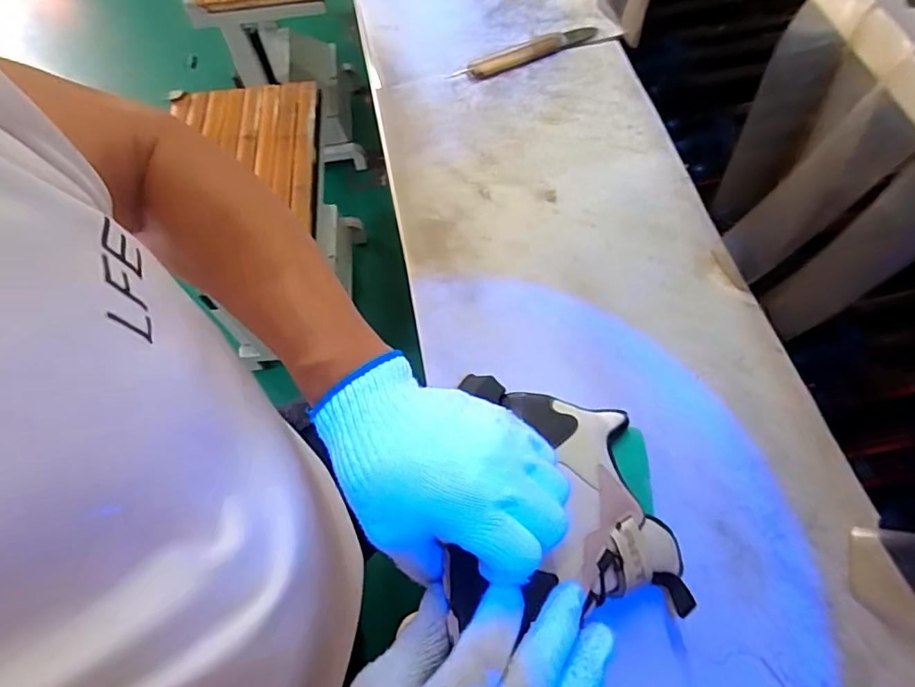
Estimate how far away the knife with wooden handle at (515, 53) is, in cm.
62.2
